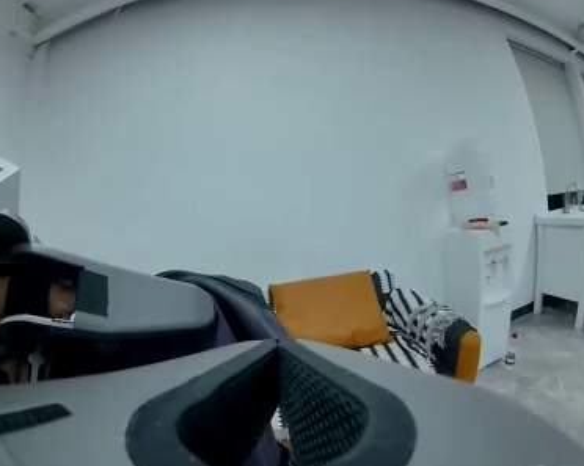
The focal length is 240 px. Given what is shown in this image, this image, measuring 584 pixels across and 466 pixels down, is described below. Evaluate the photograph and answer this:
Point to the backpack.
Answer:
(223, 294)

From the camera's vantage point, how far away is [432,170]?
1.347 m

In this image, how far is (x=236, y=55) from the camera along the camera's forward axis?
4.057ft

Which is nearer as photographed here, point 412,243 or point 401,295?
point 401,295

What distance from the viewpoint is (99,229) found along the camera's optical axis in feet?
4.043

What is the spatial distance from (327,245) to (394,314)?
0.519 meters

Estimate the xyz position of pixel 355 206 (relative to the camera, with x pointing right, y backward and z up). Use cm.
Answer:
(36.4, -132.9, 15.1)

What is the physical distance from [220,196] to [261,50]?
96.1cm

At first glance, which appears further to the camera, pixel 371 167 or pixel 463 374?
pixel 371 167

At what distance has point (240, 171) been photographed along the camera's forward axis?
50.28 inches

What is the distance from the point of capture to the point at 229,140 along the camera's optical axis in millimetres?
1264

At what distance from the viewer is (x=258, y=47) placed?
1.242 metres

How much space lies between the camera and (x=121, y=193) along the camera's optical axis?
123.2 centimetres

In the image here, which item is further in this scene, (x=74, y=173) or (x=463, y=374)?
(x=74, y=173)

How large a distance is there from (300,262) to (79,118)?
1.798 metres

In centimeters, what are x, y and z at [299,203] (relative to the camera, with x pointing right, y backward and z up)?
(4.0, -130.7, 16.6)

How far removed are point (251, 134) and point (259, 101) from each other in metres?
0.212

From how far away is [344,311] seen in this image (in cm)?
110.6
